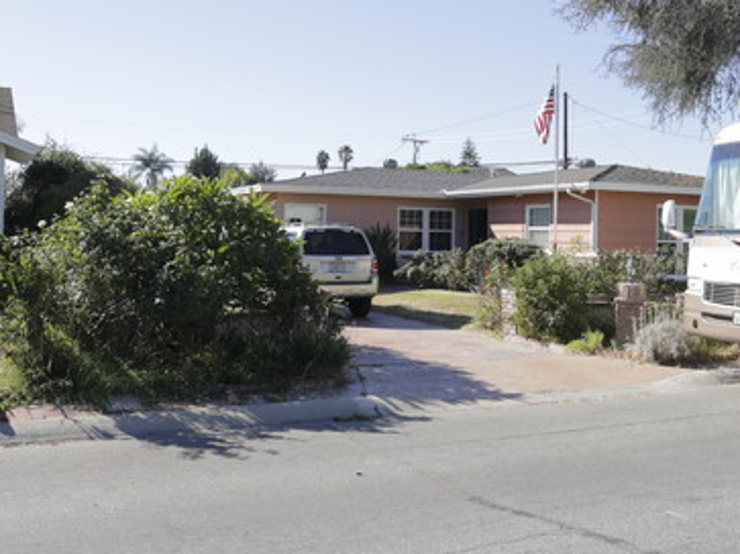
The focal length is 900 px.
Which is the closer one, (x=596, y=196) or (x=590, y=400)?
(x=590, y=400)

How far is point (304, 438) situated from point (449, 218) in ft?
69.2

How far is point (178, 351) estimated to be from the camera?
401 inches

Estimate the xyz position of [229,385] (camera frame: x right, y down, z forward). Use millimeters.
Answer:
(-1440, 1119, 9618)

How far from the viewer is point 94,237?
9615mm

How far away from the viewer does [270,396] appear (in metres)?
9.35

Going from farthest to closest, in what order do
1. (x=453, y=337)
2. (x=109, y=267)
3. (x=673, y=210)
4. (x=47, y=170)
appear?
(x=47, y=170) > (x=453, y=337) > (x=673, y=210) > (x=109, y=267)

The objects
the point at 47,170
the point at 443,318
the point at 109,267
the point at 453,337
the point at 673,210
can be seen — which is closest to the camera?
the point at 109,267

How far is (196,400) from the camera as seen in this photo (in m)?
9.14

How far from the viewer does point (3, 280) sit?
373 inches

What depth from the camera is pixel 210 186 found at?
10608mm

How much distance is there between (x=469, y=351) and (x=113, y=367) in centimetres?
539

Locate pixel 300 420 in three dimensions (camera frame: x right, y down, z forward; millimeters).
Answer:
(-647, 1362, 8813)

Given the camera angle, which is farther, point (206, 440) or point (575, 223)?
point (575, 223)

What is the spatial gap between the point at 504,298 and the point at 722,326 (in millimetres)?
4557

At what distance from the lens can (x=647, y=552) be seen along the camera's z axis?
16.4 feet

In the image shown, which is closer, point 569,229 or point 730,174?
point 730,174

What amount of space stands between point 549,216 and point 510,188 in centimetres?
139

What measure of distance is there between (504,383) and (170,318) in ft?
12.7

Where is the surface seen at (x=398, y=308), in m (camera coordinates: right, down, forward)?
(0.61, 0.66, 19.09)

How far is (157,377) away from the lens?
9.28 meters

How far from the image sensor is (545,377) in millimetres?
10986

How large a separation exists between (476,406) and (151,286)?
11.8ft
